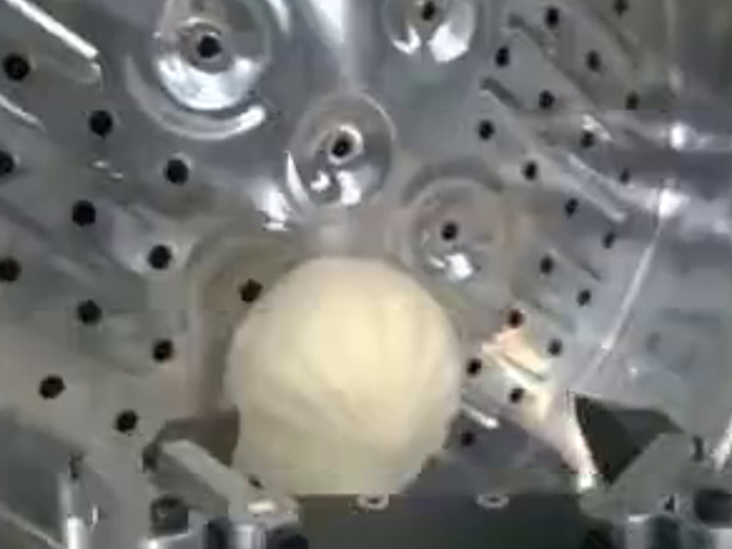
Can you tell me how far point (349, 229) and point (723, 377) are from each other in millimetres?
131

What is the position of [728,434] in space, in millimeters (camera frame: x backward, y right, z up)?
(-253, 112, -49)

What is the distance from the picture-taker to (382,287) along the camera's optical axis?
0.24 meters

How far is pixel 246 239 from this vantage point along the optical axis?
244 millimetres

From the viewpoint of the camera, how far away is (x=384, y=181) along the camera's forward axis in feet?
0.85

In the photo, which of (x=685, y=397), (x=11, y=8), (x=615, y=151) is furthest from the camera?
(x=615, y=151)

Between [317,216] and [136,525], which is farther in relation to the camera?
[317,216]

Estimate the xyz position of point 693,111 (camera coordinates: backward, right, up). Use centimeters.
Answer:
(-30.3, 12.3, 6.1)

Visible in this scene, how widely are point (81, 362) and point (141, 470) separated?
0.10 m

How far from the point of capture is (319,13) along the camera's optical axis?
0.769ft

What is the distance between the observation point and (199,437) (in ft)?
0.53

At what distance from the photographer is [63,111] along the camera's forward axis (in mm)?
211

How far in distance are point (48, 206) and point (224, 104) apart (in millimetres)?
55

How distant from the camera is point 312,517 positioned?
0.433 feet

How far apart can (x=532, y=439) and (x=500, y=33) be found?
15.0 cm

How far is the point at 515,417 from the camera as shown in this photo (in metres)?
0.31

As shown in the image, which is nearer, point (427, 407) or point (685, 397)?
point (427, 407)
